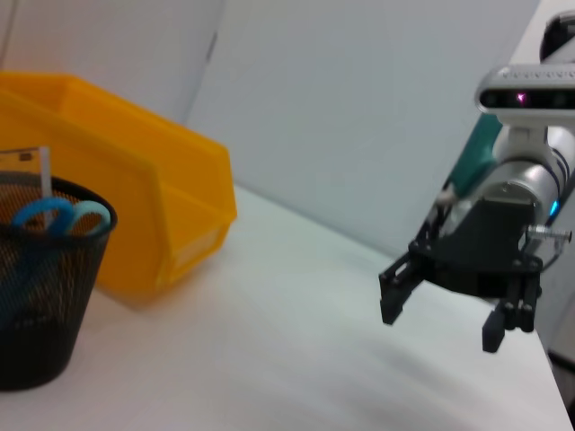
Comparing how far the ruler @ <44, 171> and the spot at pixel <166, 402> are from the camera, the farther is the spot at pixel <166, 402>.
The z-distance from the camera to the spot at pixel <260, 54> is 809 mm.
Relative to the camera, the spot at pixel <200, 391> sits at a depth of 376 mm.
The segment joining the spot at pixel <220, 118> and the ruler @ <44, 171> has a length of 586 mm.
The straight-line distance between the spot at pixel <166, 402> and the spot at pixel <227, 81> is 578 mm.
